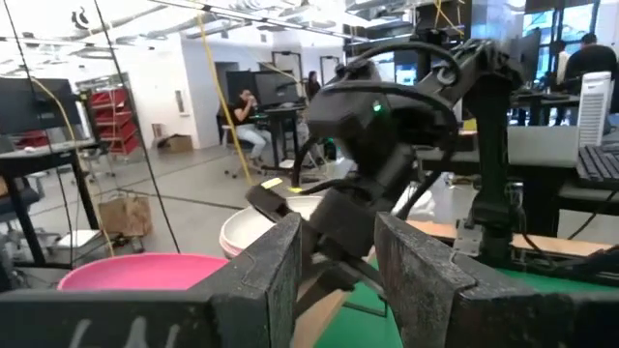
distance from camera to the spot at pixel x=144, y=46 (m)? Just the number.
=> 5.772
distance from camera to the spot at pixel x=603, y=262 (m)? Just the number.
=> 0.566
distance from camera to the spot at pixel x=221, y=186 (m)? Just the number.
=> 4.001
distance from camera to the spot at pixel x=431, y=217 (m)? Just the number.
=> 1.521
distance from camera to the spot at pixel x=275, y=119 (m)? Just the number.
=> 4.156
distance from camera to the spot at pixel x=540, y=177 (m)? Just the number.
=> 0.848
